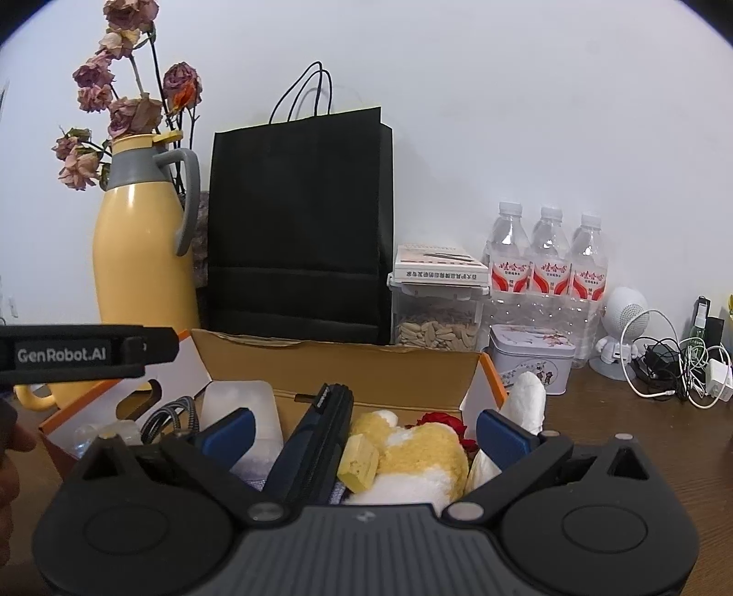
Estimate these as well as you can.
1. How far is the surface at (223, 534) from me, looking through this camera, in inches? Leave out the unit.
1.8
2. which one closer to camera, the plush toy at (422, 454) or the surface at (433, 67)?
plush toy at (422, 454)
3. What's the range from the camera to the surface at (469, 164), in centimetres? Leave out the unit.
43.8
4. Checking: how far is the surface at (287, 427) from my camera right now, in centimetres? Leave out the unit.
31.5
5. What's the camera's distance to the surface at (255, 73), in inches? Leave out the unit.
17.4
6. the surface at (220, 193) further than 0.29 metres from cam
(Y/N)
Y.
